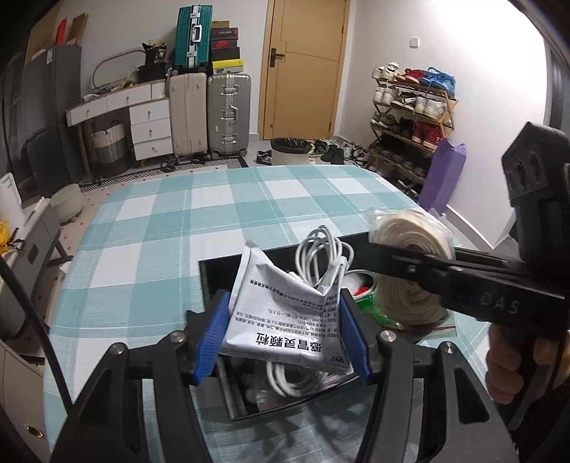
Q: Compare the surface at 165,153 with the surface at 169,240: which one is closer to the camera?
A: the surface at 169,240
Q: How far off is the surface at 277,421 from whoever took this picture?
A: ~0.127 m
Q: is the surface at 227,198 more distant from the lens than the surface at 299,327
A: yes
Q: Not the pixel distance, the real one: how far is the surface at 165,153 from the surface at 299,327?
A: ~1.890 m
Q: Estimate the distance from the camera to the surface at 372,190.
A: ~0.467 m
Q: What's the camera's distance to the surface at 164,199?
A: ~0.362 m
